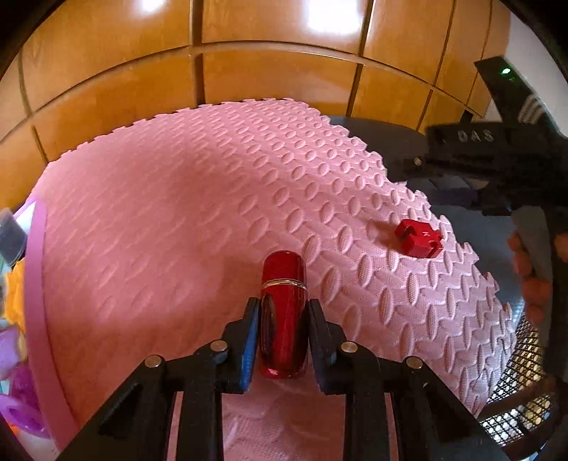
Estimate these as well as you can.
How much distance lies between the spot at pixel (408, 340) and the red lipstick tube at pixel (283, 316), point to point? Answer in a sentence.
From the spot at pixel (408, 340) to the red lipstick tube at pixel (283, 316) it is 9.2 cm.
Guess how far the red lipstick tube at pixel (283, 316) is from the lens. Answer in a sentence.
The range from the camera to the red lipstick tube at pixel (283, 316) is 10.4 cm.
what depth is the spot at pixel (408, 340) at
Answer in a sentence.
The spot at pixel (408, 340) is at a depth of 12.1 cm.
